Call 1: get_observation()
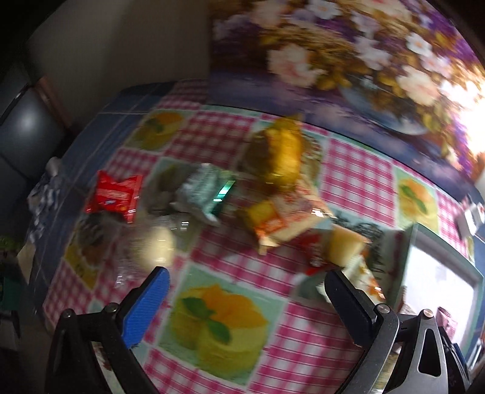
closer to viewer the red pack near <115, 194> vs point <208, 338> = point <208, 338>
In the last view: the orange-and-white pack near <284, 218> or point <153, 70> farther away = point <153, 70>
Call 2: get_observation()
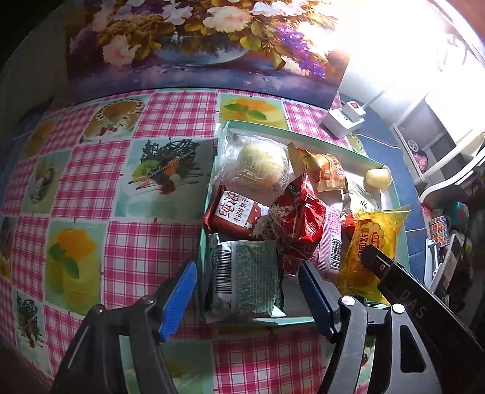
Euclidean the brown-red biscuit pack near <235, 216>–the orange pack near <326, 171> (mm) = 113
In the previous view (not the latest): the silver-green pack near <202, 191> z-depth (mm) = 208
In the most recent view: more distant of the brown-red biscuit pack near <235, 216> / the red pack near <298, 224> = brown-red biscuit pack
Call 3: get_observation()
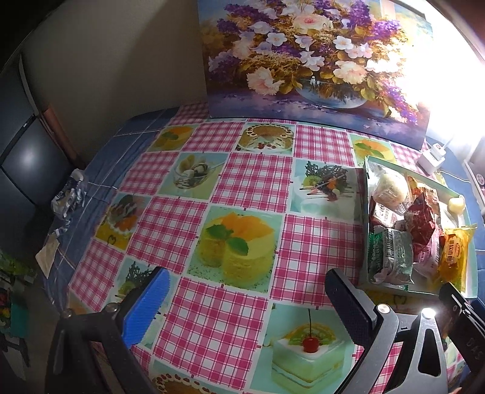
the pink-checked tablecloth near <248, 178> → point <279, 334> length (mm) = 243
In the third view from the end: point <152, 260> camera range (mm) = 170
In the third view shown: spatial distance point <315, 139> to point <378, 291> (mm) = 312
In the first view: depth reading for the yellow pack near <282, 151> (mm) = 201
